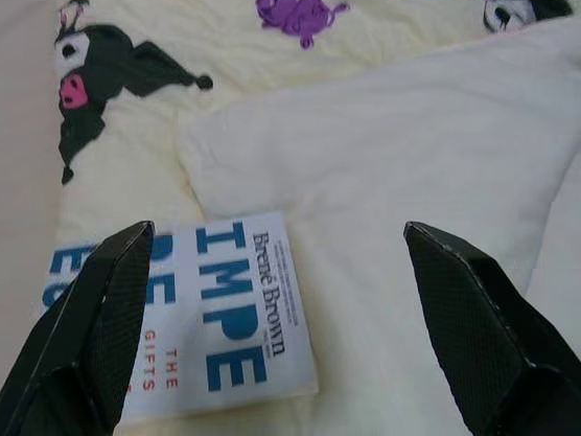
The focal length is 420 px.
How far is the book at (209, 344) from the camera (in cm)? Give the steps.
True span ≈ 13.8 cm
Opposite edges: (190, 228), (220, 408)
Span in pixels = √((220 - 190)² + (408 - 228)²) = 182 px
Depth = focal length × true span / span in pixels = 420 × 13.8 / 182 = 31.8 cm
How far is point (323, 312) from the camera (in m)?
0.313
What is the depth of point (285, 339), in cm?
29.6
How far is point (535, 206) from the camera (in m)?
0.339
